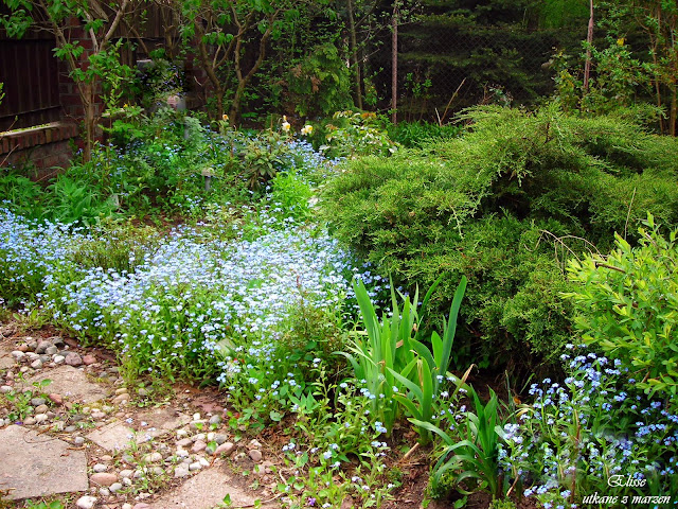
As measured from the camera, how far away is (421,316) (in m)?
3.38

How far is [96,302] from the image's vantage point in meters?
3.92

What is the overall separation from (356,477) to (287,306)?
104 centimetres

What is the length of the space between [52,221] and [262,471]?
3.41 m

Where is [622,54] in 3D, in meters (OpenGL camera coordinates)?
(3.22, 2.27, -7.46)

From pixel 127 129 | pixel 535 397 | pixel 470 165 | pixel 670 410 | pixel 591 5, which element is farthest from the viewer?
pixel 591 5

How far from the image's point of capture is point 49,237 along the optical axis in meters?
4.74

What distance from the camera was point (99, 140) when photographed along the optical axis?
265 inches

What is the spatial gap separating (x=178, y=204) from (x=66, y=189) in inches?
37.9

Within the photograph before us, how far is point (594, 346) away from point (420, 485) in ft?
3.02

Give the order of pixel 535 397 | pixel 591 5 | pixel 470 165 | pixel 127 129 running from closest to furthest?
1. pixel 535 397
2. pixel 470 165
3. pixel 127 129
4. pixel 591 5

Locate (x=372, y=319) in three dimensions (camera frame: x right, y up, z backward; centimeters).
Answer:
(16, -31, -311)

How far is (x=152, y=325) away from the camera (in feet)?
11.9

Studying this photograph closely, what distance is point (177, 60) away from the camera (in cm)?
854

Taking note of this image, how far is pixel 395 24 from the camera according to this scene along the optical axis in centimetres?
986

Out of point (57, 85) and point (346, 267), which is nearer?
point (346, 267)

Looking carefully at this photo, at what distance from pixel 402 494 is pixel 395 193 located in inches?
67.3

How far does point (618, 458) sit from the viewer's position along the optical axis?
2379mm

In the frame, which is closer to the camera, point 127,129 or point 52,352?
point 52,352

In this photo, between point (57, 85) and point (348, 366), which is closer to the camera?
point (348, 366)

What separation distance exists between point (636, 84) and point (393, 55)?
3691 millimetres

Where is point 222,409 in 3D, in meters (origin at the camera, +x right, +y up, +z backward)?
(-0.59, -0.79, -3.34)

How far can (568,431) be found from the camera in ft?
8.18
